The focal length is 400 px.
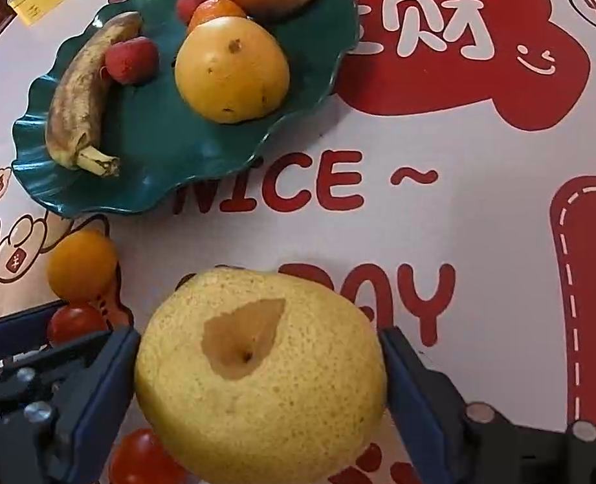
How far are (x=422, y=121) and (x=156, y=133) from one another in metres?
0.14

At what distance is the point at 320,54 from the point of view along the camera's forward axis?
0.19 meters

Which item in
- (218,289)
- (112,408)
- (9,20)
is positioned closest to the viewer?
(112,408)

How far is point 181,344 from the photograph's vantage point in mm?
94

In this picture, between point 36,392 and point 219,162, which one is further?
point 219,162

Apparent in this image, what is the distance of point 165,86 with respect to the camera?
0.22m

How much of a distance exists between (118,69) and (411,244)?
196mm

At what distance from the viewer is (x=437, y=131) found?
17.5 centimetres

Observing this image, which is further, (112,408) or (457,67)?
(457,67)

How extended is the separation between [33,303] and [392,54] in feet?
0.81

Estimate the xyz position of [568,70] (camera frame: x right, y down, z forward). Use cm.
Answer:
(16.1, -9.6, 17.5)

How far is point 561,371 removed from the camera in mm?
120

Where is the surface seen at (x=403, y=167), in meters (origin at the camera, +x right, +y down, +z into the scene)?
(0.048, -0.033, 0.171)

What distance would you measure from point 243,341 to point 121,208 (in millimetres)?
101

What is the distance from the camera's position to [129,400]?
9.6cm

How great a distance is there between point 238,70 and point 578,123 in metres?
0.17

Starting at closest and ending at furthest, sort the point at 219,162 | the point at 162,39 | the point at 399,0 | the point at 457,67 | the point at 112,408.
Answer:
the point at 112,408
the point at 219,162
the point at 457,67
the point at 399,0
the point at 162,39

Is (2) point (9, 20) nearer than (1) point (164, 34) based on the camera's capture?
No

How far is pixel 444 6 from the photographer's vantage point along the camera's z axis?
0.708 feet

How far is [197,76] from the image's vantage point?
162mm

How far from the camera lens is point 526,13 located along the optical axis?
0.658 feet

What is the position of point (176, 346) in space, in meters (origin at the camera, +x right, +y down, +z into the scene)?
(-0.030, 0.027, 0.094)

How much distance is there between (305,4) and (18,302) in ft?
0.82
